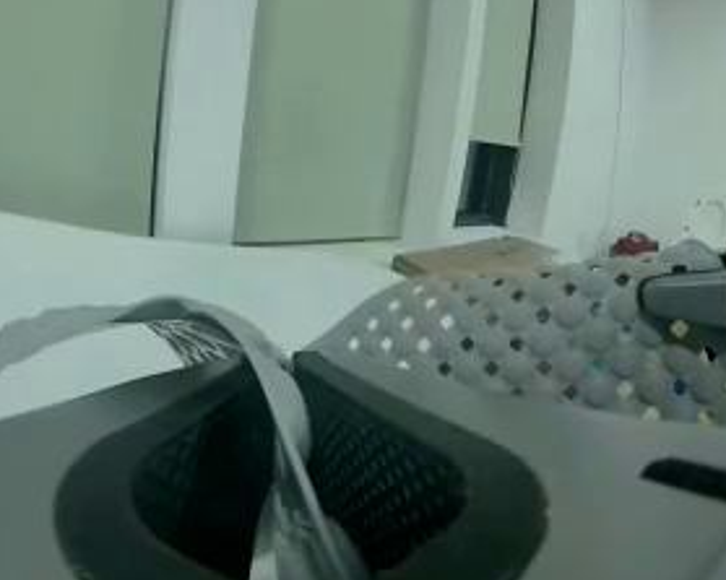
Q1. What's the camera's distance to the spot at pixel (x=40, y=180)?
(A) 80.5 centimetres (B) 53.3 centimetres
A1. A

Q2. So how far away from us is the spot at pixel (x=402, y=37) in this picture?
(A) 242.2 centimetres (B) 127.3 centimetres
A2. B

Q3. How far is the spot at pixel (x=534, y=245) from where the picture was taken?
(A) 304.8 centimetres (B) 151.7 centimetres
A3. B

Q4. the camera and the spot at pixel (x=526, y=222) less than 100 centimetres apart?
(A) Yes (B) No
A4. B

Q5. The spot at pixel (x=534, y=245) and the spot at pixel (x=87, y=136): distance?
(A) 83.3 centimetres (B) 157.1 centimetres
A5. B

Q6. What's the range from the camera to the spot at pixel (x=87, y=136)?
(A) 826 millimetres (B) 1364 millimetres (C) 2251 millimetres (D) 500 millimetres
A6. A

